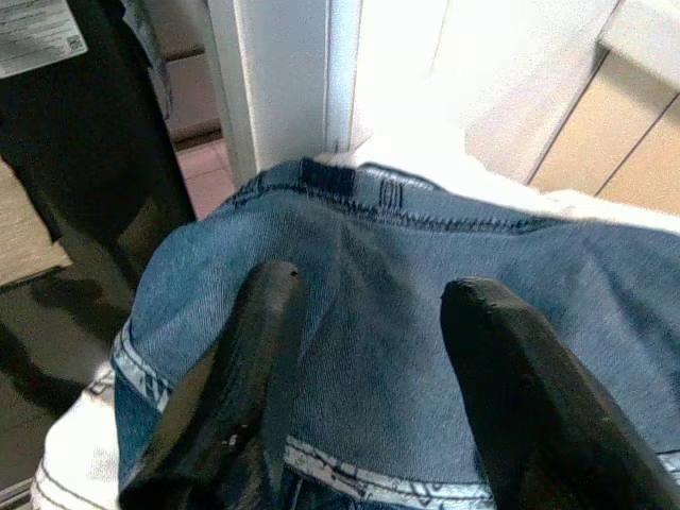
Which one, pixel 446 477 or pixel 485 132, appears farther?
pixel 485 132

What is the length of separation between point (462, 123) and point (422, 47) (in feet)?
0.283

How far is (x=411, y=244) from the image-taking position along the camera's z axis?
21.2 cm

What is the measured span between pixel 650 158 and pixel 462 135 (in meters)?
0.170

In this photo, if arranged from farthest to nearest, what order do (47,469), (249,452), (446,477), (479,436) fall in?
(47,469), (446,477), (479,436), (249,452)

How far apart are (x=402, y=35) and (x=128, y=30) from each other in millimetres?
223

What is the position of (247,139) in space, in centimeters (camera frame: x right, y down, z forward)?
(-7.5, -8.9, 35.0)

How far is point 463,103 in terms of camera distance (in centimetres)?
28.0

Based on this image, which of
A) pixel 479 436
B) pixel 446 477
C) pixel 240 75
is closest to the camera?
pixel 479 436

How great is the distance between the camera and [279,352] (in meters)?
0.071

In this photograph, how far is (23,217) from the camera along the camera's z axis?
14.34 inches

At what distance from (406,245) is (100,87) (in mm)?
276

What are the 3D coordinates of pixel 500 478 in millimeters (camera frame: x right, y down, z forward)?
(27, 38, 71)

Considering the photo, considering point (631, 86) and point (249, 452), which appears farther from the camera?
point (631, 86)

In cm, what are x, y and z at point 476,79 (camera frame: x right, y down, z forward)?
(8.6, -10.6, 26.7)

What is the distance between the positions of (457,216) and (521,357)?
0.537 feet

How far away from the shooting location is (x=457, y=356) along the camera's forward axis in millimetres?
94

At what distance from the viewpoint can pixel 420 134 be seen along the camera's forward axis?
280mm

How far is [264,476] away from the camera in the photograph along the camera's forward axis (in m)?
0.061

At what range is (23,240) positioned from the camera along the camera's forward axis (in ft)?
1.239

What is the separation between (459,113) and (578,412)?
0.257 meters

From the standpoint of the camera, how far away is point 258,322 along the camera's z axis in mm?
72
